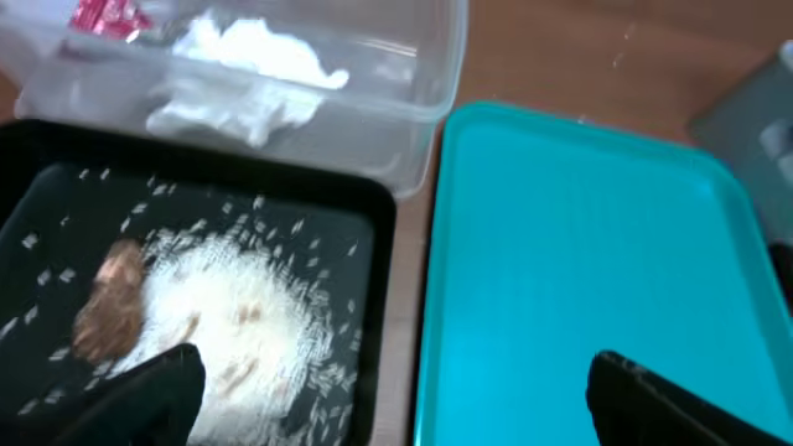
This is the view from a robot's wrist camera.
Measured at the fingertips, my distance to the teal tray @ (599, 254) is 29.8 centimeters.
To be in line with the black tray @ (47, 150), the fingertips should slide 24.8 centimeters left.
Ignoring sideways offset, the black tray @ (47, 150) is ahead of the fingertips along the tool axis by 20.5 centimeters.
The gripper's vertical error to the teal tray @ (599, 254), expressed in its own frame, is 10.0 centimeters down.
